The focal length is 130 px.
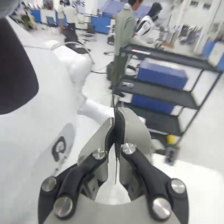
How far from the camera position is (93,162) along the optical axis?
7.9cm

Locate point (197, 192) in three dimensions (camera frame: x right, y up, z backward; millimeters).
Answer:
(433, -401, -632)

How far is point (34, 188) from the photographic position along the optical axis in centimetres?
15.9

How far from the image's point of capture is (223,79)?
4.299 m

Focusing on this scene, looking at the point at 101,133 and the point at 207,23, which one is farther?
the point at 207,23

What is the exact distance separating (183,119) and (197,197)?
197.0 cm

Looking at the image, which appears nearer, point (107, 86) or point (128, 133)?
point (128, 133)

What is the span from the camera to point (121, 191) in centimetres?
59.7

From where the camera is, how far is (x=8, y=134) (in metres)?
0.122

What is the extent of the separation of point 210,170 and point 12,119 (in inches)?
38.43

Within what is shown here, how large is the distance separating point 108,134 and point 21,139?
9.6cm

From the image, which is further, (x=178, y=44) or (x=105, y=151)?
(x=178, y=44)

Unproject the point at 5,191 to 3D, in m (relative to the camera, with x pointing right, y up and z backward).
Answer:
(-0.102, -0.077, -0.118)

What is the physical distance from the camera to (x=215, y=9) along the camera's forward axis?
4.546 m

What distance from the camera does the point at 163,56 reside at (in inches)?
45.13

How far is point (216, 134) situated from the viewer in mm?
2146

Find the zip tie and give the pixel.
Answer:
(116, 171)

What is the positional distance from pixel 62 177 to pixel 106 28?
6.384 meters
